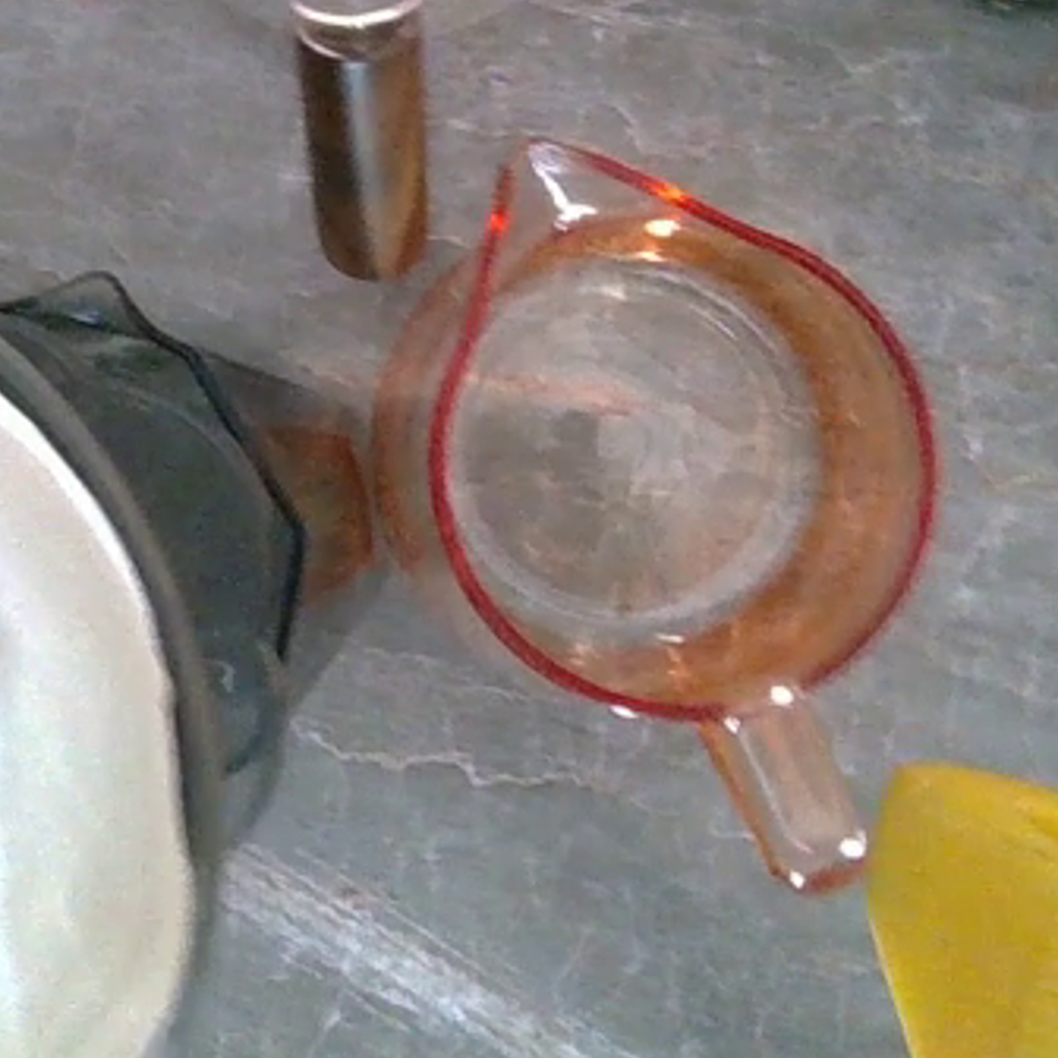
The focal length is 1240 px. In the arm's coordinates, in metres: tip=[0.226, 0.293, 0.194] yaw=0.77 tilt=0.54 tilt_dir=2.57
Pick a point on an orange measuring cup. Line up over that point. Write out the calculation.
Orange measuring cup: at (672, 448)
Where the gripper would land: (464, 577)
Gap right in the image ~ 0.044 m
Gap up in the image ~ 0.028 m
Image right, in the arm's axes = (cos(yaw), sin(yaw)) = (cos(0.77), sin(0.77)) = (0.718, 0.696)
Image up, in the arm's axes = (-sin(yaw), cos(yaw)) = (-0.696, 0.718)
Move = gap right * image right + gap up * image up = 0.044 * (0.718, 0.696) + 0.028 * (-0.696, 0.718) = (0.012, 0.051) m
Goal = tip + move = (0.226, 0.293) + (0.012, 0.051) = (0.238, 0.344) m
Length of the move = sqrt(0.012**2 + 0.051**2) = 0.052 m
Lined up already (within 0.02 m)? 0.052 >= 0.02, so no
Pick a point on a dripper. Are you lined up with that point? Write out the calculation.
Dripper: at (187, 530)
Where the gripper would land: (464, 577)
Gap right in the image ~ -0.035 m
Gap up in the image ~ 0.017 m
Image right, in the arm's axes = (cos(yaw), sin(yaw)) = (cos(0.77), sin(0.77)) = (0.718, 0.696)
Image up, in the arm's axes = (-sin(yaw), cos(yaw)) = (-0.696, 0.718)
Move = gap right * image right + gap up * image up = -0.035 * (0.718, 0.696) + 0.017 * (-0.696, 0.718) = (-0.037, -0.012) m
Goal = tip + move = (0.226, 0.293) + (-0.037, -0.012) = (0.189, 0.281) m
Length of the move = sqrt((-0.037)**2 + (-0.012)**2) = 0.039 m
Lined up (within 0.02 m)? 0.039 >= 0.02, so no
